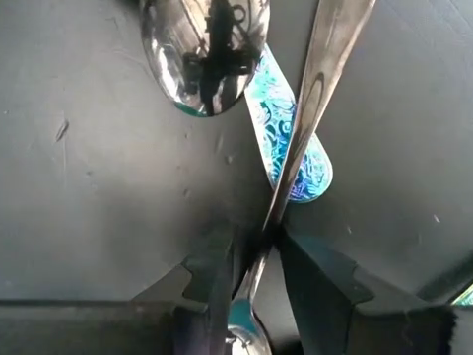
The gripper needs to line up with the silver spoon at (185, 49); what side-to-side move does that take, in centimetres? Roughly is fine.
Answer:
2 cm to the left
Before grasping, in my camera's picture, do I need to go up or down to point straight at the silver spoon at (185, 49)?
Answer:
Up
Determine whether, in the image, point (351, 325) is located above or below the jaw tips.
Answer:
Below
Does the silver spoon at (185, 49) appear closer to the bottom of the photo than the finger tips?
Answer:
No
